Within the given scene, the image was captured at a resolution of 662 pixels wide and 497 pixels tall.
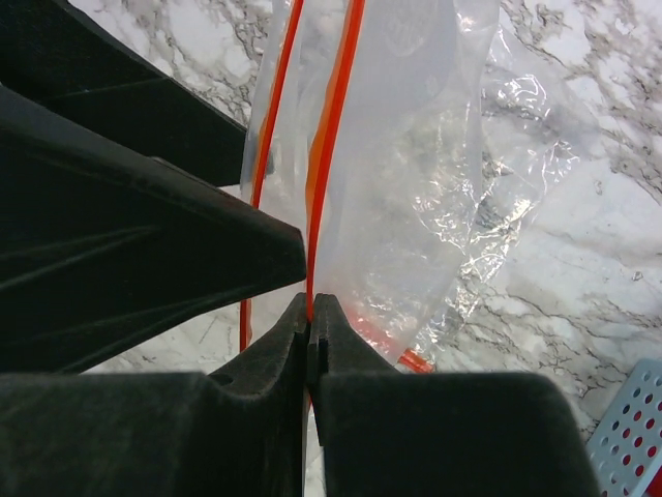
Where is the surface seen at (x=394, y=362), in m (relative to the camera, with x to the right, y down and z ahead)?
(0.054, 0.098, 0.354)

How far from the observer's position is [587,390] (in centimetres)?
33.1

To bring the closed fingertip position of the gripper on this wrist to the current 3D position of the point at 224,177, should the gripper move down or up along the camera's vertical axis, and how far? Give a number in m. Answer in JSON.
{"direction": "up", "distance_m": 0.046}

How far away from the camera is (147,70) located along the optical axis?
0.129m

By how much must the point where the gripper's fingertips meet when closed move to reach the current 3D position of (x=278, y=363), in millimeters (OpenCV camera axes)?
(-4, 5, -66)

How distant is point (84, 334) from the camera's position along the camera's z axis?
0.089 metres

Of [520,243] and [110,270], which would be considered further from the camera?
[520,243]

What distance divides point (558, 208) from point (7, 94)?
366 mm

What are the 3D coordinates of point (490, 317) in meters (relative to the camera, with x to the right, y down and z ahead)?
(0.134, 0.057, 0.345)

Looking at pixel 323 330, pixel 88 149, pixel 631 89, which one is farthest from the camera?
pixel 631 89

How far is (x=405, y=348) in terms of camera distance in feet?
1.158

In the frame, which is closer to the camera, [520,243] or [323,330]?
[323,330]

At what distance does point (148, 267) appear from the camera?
8.8 cm

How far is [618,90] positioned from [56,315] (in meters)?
0.417

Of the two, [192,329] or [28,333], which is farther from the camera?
[192,329]

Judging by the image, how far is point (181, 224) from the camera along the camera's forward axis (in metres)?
0.084

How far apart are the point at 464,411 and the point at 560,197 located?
36.2 cm

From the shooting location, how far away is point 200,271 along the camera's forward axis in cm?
9.3

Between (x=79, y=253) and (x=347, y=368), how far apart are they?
5.8 centimetres

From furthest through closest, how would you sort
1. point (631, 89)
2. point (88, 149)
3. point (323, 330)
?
point (631, 89), point (323, 330), point (88, 149)

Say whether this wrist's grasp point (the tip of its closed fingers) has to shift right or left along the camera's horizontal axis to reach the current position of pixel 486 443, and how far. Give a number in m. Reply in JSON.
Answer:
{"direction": "right", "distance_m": 0.019}

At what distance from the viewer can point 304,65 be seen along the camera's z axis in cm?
37.7

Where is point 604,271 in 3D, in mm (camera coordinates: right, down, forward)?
(225, 18, 333)

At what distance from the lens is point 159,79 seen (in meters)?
0.130

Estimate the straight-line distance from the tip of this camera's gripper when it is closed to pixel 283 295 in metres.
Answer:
0.227

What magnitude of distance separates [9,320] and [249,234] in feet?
0.169

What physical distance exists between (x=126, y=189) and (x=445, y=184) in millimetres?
314
